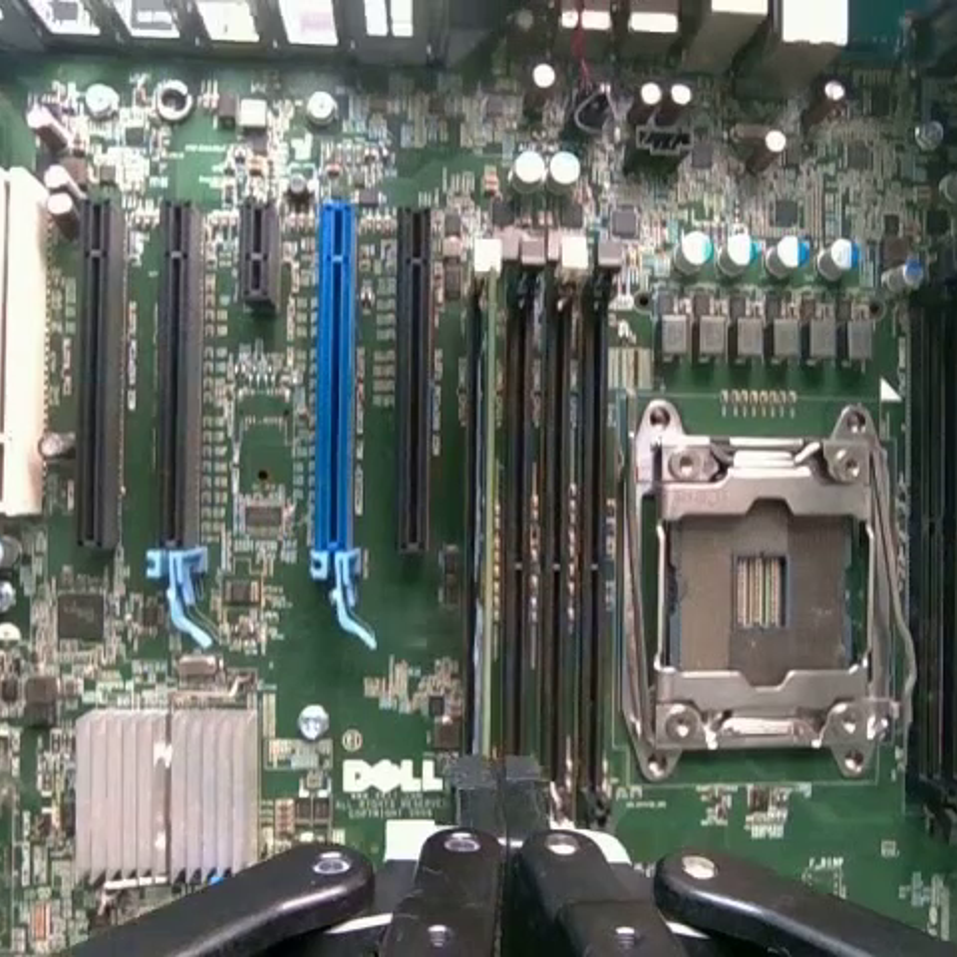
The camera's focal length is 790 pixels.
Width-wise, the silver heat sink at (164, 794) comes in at 45 millimetres.
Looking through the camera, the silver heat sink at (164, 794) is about 203 millimetres away.
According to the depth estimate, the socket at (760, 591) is 218 millimetres from the camera.
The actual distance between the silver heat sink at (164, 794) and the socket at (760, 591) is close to 169 millimetres.
